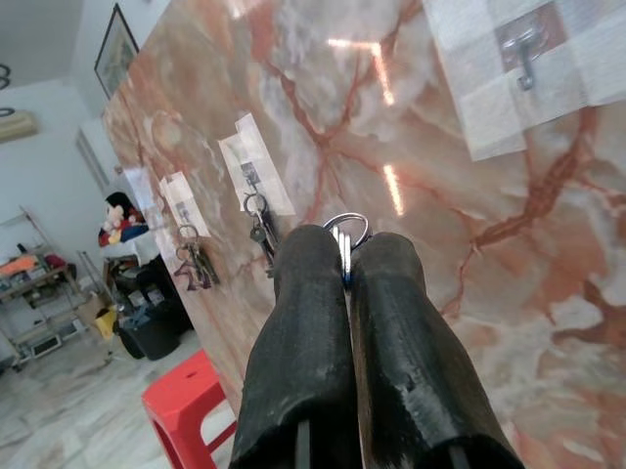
metal hook (x, y): x=523, y=54
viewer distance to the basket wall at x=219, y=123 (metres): Not in the image.
